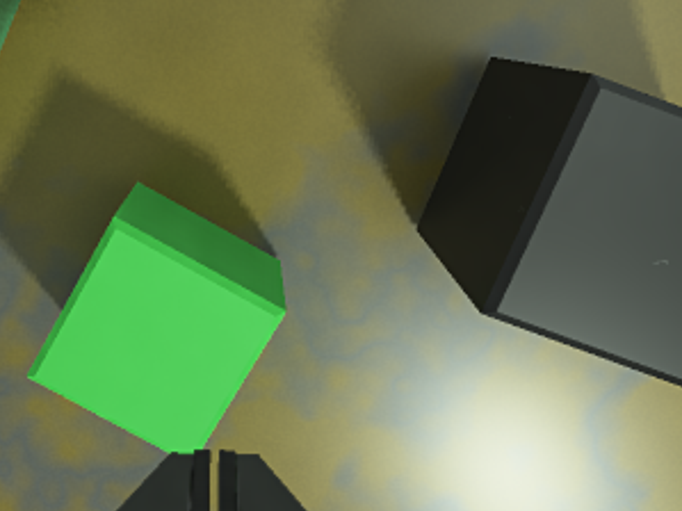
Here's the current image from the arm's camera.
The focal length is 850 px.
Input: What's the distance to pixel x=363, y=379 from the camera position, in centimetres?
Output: About 18.6 cm.
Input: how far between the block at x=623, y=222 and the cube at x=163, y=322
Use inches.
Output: approx 2.9 in
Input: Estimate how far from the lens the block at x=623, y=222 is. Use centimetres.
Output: Close to 12.6 cm.
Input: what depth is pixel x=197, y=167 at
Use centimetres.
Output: Maybe 17.0 cm.
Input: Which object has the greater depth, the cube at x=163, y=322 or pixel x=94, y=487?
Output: Pixel x=94, y=487 is more distant.
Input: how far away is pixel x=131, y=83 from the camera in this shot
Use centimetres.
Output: Around 16.4 cm.
